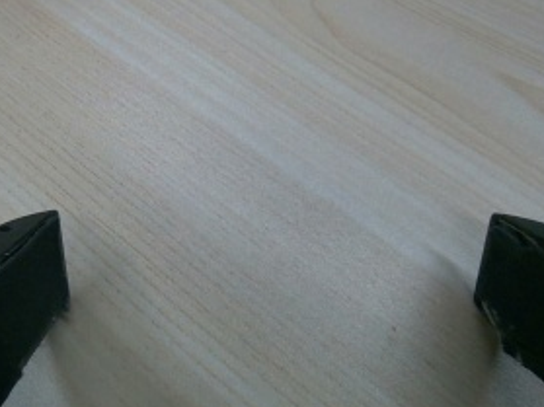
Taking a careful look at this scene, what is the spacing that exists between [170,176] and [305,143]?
1.81 inches

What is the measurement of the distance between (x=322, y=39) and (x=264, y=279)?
9.6cm

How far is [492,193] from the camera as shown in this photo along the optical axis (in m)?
0.141

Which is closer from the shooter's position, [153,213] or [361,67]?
[153,213]

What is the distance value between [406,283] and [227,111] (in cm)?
8.0

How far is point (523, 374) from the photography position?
119mm

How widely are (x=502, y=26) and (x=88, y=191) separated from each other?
0.167 m

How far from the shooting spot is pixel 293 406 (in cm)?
11.1

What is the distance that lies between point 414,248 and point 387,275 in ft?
0.041

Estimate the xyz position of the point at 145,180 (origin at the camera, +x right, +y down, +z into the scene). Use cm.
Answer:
(-4.1, -0.8, 13.4)

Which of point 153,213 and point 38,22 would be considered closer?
point 153,213

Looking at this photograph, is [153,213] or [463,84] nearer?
[153,213]

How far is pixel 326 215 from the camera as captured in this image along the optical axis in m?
0.133

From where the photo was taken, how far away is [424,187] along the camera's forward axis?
14.0cm

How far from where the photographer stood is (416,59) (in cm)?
16.3

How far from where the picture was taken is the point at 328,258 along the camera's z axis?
128mm

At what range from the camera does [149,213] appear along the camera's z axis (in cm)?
12.9

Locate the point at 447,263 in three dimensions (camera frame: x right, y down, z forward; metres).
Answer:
(0.051, 0.018, 0.130)

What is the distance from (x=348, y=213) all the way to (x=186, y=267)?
0.052 m

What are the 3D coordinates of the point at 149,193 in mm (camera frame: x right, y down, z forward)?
(-39, -3, 132)

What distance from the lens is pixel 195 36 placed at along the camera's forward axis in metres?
0.161
